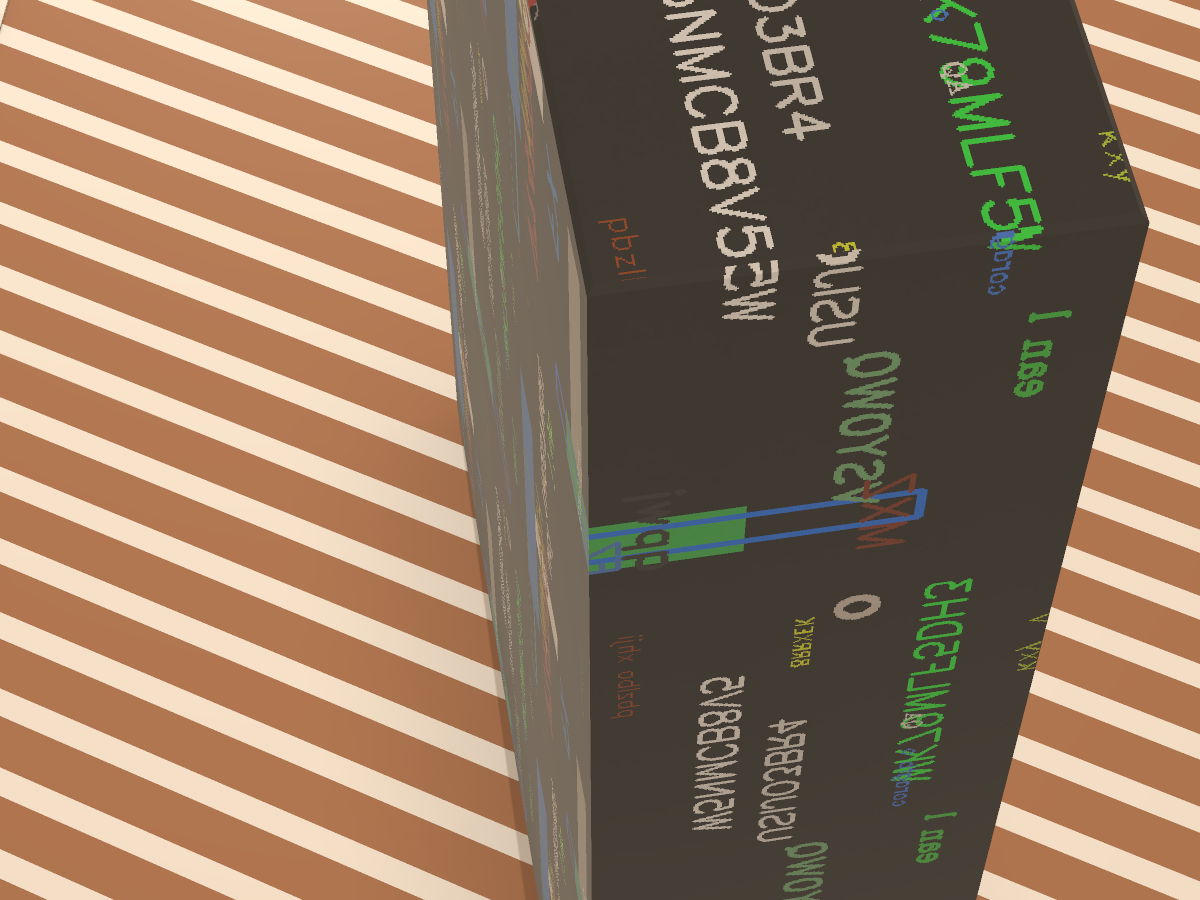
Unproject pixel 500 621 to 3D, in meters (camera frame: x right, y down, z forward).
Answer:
(-0.019, 0.032, 0.546)

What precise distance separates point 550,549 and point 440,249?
10.36 inches

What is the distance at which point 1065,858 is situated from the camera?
0.55 metres

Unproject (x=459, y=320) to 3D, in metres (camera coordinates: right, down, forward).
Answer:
(-0.026, -0.024, 0.546)

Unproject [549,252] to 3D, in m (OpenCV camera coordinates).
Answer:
(-0.005, -0.021, 0.314)

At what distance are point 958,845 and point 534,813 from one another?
0.445ft

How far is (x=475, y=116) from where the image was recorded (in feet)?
1.35

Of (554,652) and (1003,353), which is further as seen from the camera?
(554,652)

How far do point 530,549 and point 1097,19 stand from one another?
301 mm

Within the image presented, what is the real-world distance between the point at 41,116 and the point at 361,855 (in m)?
0.20

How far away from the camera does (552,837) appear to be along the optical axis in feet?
1.54

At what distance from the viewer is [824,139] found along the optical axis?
28.6cm

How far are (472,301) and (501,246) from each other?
9.6 cm

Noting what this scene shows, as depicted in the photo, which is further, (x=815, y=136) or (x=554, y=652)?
(x=554, y=652)

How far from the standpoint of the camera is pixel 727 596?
12.95 inches

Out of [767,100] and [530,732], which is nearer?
[767,100]

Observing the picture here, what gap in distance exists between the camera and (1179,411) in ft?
2.00

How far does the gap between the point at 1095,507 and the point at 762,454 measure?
30.4 cm

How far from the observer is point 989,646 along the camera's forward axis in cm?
34.9

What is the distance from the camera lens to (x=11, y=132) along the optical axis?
65.1cm

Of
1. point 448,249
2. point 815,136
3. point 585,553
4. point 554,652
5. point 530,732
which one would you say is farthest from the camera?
point 448,249

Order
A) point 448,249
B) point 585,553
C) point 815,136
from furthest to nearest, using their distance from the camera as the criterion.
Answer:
point 448,249 → point 585,553 → point 815,136

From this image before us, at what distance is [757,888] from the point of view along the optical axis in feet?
1.30
